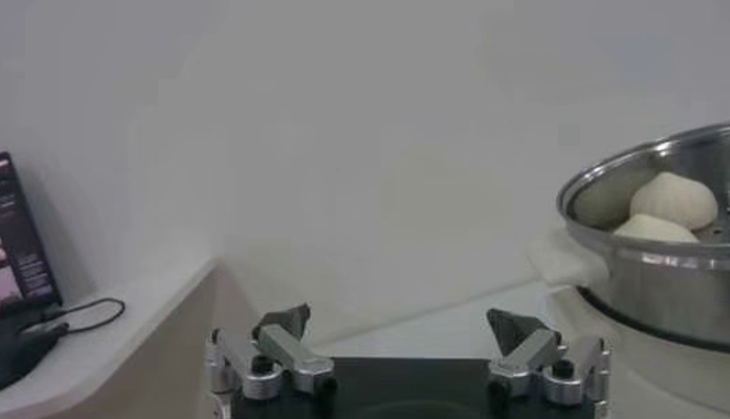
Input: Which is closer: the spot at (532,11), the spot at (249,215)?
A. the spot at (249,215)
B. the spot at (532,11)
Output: B. the spot at (532,11)
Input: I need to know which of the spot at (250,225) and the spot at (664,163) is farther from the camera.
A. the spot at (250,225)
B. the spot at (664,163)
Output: A. the spot at (250,225)
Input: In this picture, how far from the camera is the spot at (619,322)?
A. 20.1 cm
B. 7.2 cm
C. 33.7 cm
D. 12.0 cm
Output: C. 33.7 cm
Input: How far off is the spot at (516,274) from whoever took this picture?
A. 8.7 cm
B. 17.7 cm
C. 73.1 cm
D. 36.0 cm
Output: C. 73.1 cm
